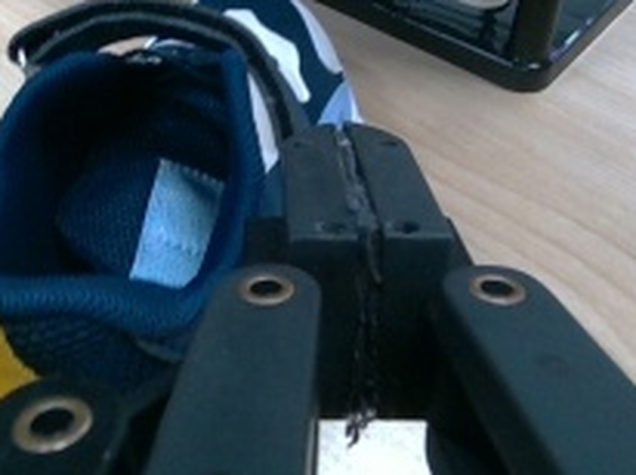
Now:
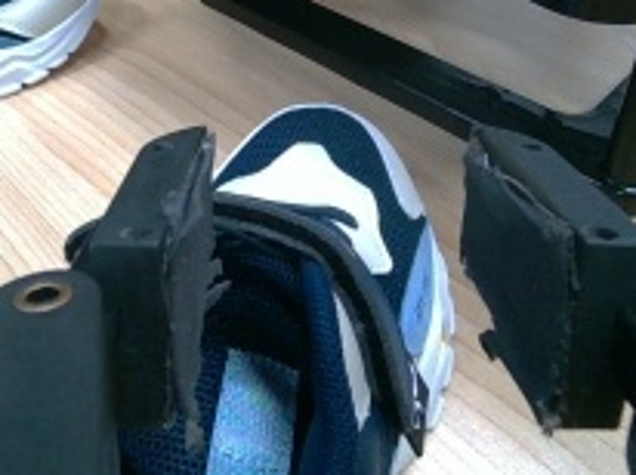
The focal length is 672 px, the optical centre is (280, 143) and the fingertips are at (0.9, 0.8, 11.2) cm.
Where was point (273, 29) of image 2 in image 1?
out of view
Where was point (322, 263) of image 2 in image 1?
[238, 50]
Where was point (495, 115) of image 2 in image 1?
[413, 11]
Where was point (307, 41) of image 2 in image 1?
out of view
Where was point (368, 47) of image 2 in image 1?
out of view
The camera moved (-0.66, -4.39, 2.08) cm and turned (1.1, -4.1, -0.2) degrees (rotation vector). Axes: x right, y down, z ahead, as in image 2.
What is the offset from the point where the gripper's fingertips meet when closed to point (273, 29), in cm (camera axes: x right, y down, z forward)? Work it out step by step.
Match in image 1: out of view, so can't triangulate
Depth ≈ 36.1 cm
Right of the camera = (x - centre x) × depth / focal length = (273 - 280) × 36.1 / 672 = -0.4 cm
Down from the camera = (y - centre y) × depth / focal length = (29 - 143) × 36.1 / 672 = -6.1 cm
From the fingertips = (right, down, depth) - fingertips = (-0.4, -6.1, 36.1) - (0.9, 0.8, 11.2) = (-1.3, -6.9, 24.9) cm
Between the fingers? no
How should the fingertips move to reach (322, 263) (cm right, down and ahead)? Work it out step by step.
Match in image 1: (238, 50)
Lens distortion: small
Corrected for the turn = (238, 50) rotated by (-1.1, 4.1, 0.2) degrees = (286, 63)
Shift in y = 63 - 263 = -200 px
Pixels from centre = 63 - 143 = -80 px
Depth = (focal length × move down - pixels from centre × move ahead) / shift = (672 × (-4.39) - (-80) × 2.08) / (-200) = (-2950.08 - (-166.4)) / (-200) = -2783.68 / (-200) = 13.9 cm
Right of the camera = (x - centre x) × depth / focal length = (322 - 280) × 13.9 / 672 = 0.9 cm
Down from the camera = (y - centre y) × depth / focal length = (263 - 143) × 13.9 / 672 = 2.5 cm
From the fingertips = (right, down, depth) - fingertips = (0.9, 2.5, 13.9) - (0.9, 0.8, 11.2) = (0.0, 1.7, 2.7) cm
Between the fingers? no
